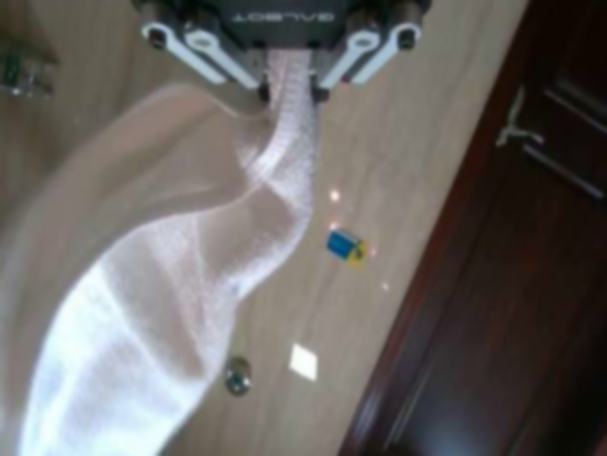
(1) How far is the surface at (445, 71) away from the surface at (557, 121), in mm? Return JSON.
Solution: {"value_mm": 400}
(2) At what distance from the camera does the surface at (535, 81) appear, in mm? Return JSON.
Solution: {"value_mm": 1059}
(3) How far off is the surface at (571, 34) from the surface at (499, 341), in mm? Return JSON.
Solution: {"value_mm": 763}
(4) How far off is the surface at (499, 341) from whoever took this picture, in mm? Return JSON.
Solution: {"value_mm": 1272}
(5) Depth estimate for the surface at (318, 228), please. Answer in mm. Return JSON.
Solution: {"value_mm": 1131}
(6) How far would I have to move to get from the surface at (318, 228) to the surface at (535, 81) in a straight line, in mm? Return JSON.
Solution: {"value_mm": 727}
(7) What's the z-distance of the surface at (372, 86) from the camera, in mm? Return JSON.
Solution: {"value_mm": 1015}
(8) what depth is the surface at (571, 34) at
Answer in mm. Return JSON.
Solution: {"value_mm": 1022}
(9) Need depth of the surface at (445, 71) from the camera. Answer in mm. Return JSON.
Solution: {"value_mm": 988}
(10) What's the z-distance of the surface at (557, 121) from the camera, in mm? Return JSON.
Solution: {"value_mm": 1082}
